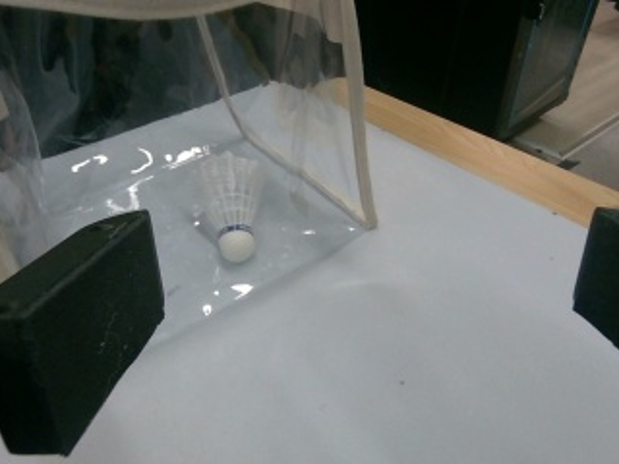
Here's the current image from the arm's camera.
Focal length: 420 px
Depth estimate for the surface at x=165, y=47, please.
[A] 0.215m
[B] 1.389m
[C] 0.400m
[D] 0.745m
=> C
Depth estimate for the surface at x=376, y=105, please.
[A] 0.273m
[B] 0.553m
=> B
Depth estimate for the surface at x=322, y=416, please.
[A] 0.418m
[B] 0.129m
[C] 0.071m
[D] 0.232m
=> D
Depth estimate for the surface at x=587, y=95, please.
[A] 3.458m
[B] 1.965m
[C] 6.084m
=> B
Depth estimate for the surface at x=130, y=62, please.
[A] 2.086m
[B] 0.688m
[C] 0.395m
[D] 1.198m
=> C
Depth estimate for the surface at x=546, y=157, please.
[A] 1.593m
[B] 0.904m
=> A
